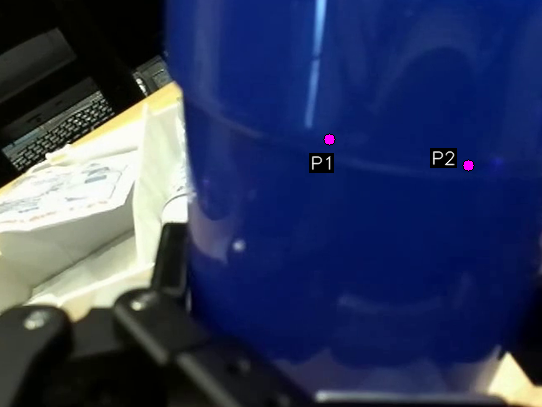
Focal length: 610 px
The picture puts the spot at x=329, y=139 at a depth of 0.088 meters.
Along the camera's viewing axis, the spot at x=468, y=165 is 0.088 meters out.
